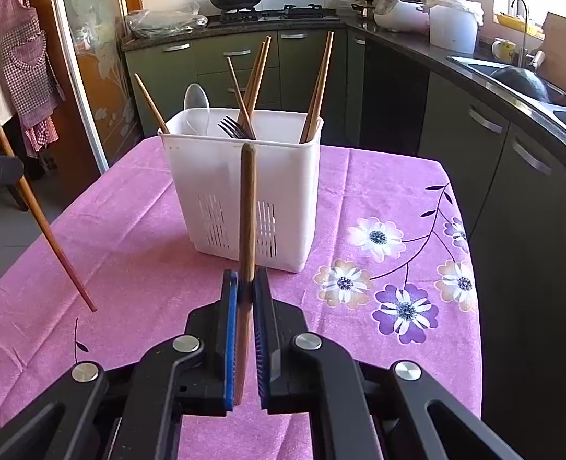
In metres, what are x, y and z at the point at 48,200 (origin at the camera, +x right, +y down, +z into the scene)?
(-1.490, -0.167, 1.660)

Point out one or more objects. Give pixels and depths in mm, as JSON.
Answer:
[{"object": "pink worktop", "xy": [138, 236], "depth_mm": 393}]

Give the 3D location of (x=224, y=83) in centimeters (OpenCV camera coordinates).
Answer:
(-31.7, -83.4, 167.5)

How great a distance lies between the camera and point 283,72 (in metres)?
1.674

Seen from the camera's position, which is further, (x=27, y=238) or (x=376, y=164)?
(x=27, y=238)

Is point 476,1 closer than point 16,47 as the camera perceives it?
No

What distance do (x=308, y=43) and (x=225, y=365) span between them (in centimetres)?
183.9

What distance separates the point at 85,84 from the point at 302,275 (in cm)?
134.9

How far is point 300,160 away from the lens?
0.246 m

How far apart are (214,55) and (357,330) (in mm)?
1693

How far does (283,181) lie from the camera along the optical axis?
26.4 centimetres

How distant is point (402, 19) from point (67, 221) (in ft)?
4.867

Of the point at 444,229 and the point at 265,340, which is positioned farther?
the point at 444,229

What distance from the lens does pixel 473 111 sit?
688mm

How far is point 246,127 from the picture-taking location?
0.288m

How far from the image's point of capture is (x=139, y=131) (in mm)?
1804

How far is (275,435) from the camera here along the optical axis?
0.726 ft

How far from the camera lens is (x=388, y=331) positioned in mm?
291
